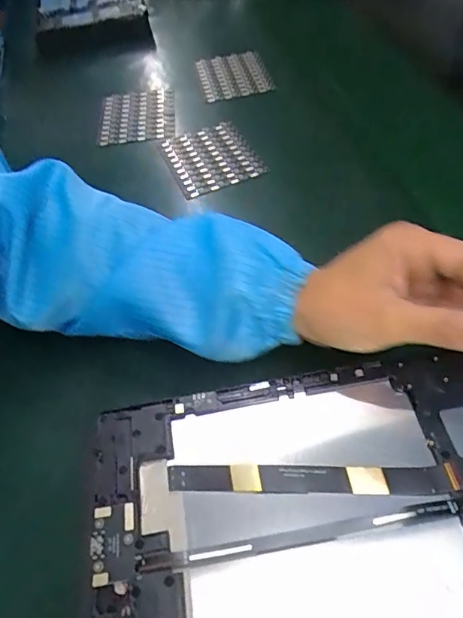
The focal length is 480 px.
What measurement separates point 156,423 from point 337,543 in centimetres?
11.7

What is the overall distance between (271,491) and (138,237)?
17.3cm

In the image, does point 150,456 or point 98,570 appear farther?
point 150,456

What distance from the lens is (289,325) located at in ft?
0.932

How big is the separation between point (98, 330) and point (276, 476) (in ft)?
0.506

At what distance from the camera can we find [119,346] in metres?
0.355

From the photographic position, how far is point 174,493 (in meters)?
0.256

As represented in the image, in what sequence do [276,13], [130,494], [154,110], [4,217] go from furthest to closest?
1. [276,13]
2. [154,110]
3. [4,217]
4. [130,494]

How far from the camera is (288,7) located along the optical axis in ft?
2.797

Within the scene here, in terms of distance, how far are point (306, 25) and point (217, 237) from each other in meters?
0.684

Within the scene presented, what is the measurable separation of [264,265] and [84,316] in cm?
12.7

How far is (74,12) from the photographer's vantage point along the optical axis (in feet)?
2.241

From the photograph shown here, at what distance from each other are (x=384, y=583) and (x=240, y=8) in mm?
875

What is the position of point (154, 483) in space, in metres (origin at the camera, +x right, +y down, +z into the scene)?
(-0.042, 0.095, 0.261)

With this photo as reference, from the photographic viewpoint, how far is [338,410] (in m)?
0.389

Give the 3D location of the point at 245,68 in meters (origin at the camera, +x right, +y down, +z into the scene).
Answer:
(0.017, -0.300, 0.599)

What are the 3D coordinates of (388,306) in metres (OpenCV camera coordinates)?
(0.082, -0.001, 0.251)

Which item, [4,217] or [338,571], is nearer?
[338,571]

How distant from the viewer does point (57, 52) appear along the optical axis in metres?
0.712

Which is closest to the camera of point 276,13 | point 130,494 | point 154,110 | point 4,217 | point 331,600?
point 331,600

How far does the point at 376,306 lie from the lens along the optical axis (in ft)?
0.831

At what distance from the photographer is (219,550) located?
0.236 meters

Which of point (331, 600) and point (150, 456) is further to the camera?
point (150, 456)
